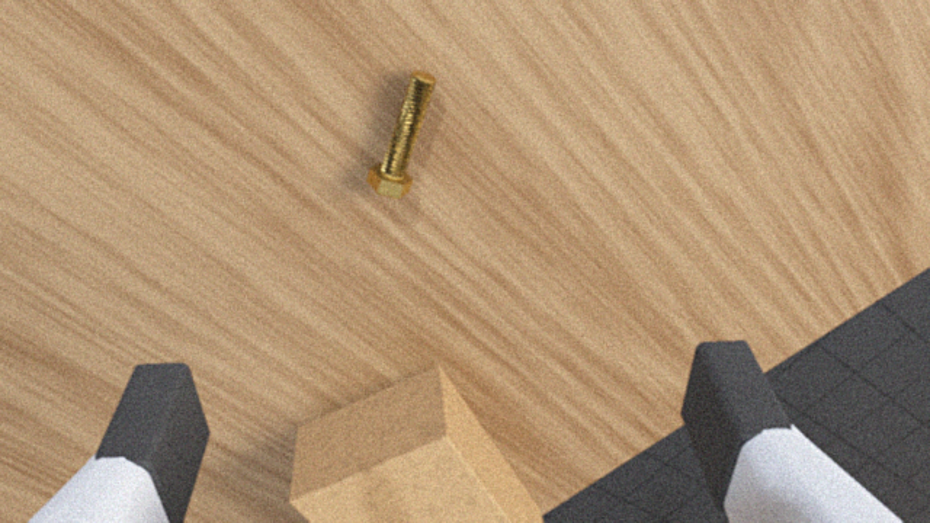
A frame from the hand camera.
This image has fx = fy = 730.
Compared with the jaws, is the box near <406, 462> on the left or the right?
Answer:
left
How far off are the gripper fingertips from the bolt?
Answer:
around 0.106 m
Determine whether the gripper is lined up with pixel <166, 273> to a tolerance of 0.05 m. Return a boolean.
Answer:
false
Pixel <28, 317> — left of the gripper or not? Return a boolean.
Answer:
true
Relative to the gripper, how far over to the left or right is pixel <35, 95>?
Answer:
0.117 m to the left
By how much should the gripper move forward to bring its tips level with pixel <35, 95>?
Answer:
around 0.110 m
